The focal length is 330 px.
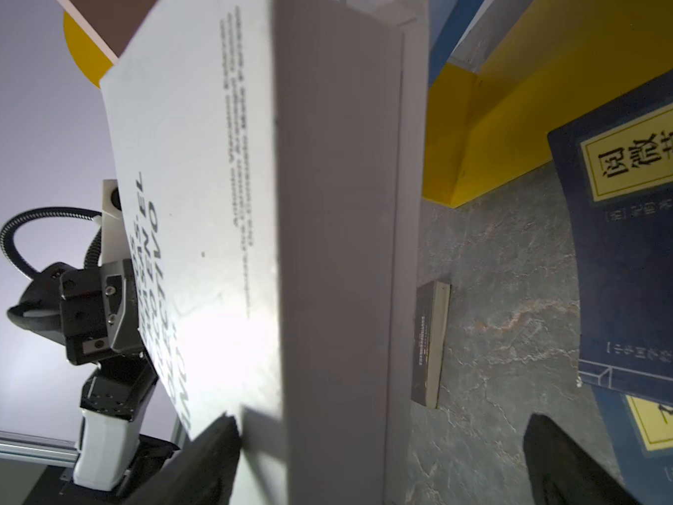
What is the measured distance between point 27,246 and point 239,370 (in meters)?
0.954

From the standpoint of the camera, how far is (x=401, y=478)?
0.333 ft

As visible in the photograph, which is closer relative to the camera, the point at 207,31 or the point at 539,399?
the point at 207,31

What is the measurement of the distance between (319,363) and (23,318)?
0.393m

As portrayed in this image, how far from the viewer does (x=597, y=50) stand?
0.227 m

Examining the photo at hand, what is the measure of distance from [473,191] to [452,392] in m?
0.227

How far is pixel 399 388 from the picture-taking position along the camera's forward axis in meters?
0.094

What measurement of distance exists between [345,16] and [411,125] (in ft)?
0.085

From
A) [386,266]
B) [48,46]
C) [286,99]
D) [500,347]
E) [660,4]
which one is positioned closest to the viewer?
[286,99]

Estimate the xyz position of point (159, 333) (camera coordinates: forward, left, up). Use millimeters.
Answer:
(177, 84, -37)

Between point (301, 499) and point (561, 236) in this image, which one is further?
point (561, 236)

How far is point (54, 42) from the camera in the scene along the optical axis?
78.8 centimetres

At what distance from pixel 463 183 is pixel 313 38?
41.5cm

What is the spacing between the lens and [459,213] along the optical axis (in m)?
0.454

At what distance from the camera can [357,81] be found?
2.76 inches

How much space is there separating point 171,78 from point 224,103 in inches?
1.68

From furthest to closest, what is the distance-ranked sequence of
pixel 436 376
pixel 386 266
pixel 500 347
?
pixel 436 376
pixel 500 347
pixel 386 266

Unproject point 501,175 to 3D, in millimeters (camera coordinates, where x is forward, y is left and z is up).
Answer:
(336, -178, 78)

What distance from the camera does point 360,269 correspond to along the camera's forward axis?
80 mm

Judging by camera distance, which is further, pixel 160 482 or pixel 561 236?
pixel 561 236

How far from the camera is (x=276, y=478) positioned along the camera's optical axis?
0.085 m

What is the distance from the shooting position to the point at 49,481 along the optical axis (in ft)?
2.947

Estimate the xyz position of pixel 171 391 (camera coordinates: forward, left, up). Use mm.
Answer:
(171, 76, -61)
